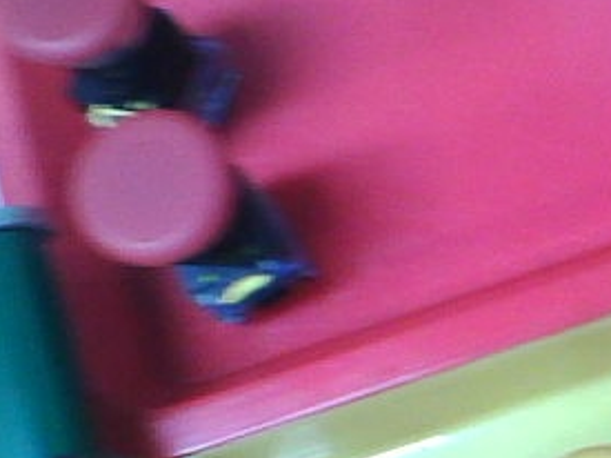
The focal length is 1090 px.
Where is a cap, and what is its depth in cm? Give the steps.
Position in the image: (154, 187)
Opposite edges: (75, 226), (224, 157)
Apparent span = sqrt((224 - 75)^2 + (226 - 157)^2) = 164 px
True span ≈ 3.8 cm
Distance from the camera = focal length * true span / apparent span = 1090 * 3.8 / 164 = 25.3 cm
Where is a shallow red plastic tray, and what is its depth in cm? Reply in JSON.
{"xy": [607, 21], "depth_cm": 33.6}
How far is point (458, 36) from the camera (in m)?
0.34
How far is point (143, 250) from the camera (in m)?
0.25
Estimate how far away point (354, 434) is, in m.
0.30
